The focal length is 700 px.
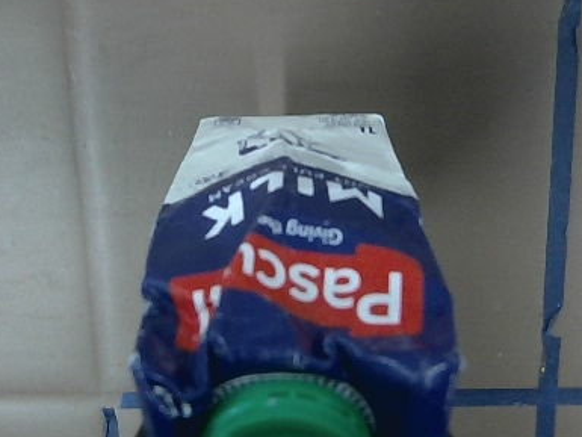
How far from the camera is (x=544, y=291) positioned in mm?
372

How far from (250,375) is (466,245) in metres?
0.255

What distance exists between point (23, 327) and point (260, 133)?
0.680ft

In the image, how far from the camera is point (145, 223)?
0.361 metres

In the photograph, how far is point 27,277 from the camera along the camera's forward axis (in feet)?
1.214

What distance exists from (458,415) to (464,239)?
229 millimetres

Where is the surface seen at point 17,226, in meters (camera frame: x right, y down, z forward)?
(-0.144, 0.004, 0.361)

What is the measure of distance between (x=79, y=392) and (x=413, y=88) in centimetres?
24.3

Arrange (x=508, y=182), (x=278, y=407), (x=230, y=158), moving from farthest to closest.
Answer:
(x=508, y=182)
(x=230, y=158)
(x=278, y=407)

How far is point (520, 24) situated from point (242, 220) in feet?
0.739

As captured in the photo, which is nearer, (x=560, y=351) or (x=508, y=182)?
(x=508, y=182)

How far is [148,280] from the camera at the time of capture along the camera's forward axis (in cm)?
15.2

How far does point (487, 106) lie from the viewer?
345 mm

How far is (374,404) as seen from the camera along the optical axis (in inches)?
5.18

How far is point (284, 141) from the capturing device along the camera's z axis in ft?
0.769

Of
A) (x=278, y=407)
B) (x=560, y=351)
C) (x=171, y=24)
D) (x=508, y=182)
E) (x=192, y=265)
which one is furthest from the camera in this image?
(x=560, y=351)

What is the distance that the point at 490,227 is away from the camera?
0.363 metres

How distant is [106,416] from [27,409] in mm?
45

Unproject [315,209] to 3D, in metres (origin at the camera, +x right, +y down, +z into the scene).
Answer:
(0.006, -0.002, 0.166)

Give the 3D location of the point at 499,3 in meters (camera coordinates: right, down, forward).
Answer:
(0.097, -0.100, 0.331)

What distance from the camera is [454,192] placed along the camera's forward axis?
357 millimetres

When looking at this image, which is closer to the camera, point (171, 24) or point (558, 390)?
point (171, 24)

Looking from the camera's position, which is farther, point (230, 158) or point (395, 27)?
point (395, 27)
